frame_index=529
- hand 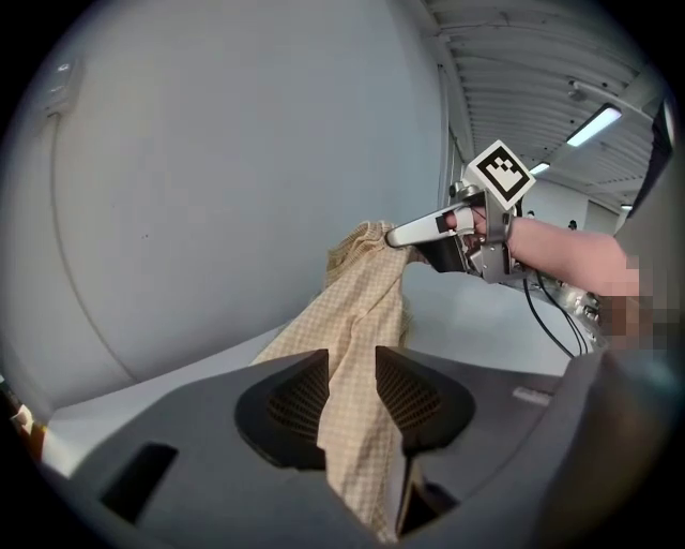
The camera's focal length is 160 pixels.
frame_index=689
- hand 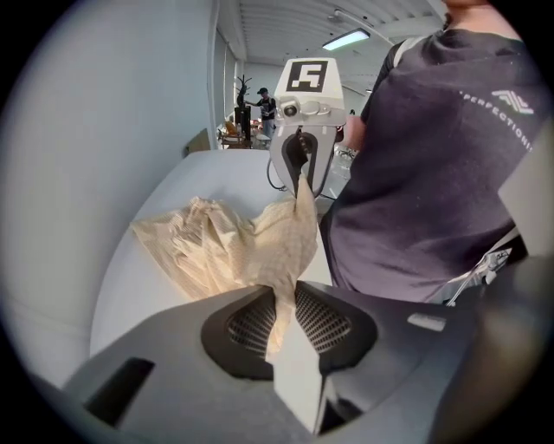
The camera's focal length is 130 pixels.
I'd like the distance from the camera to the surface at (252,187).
44.3 cm
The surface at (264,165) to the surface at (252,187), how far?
17.4 cm
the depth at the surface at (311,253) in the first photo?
39.7 cm
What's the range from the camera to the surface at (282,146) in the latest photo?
16.9 cm
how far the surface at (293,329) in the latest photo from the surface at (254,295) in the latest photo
18.9 cm
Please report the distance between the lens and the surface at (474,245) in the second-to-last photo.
16.9 cm
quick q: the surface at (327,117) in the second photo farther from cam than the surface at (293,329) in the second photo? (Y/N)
N
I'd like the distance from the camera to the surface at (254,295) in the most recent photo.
8.7 cm
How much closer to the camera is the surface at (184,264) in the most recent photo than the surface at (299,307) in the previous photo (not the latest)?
18.5 cm
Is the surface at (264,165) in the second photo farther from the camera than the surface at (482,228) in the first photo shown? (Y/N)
Y
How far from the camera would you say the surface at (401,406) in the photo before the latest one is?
7.1 cm
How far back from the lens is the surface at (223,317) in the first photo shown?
27.1 cm
